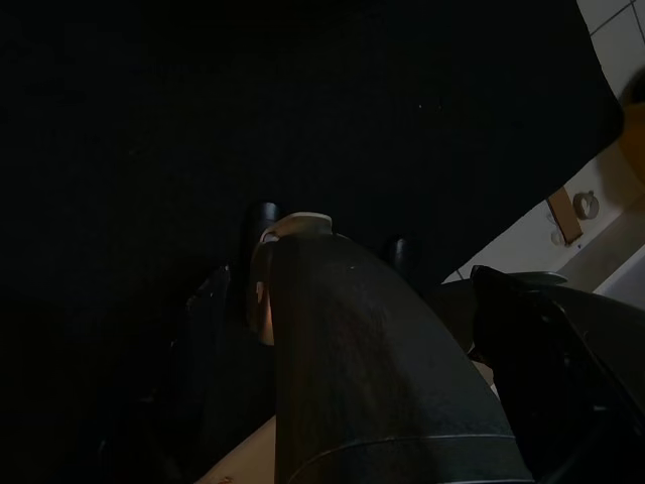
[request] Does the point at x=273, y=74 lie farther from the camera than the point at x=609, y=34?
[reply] No
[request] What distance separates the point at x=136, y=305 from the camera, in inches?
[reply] ~24.0 inches
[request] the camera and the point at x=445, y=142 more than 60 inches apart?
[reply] No
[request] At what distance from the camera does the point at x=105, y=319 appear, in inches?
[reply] ~23.6 inches
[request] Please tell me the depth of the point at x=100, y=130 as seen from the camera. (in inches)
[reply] ~22.3 inches
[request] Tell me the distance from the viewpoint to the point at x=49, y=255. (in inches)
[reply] ~22.4 inches
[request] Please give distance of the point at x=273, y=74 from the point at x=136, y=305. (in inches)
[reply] ~15.9 inches
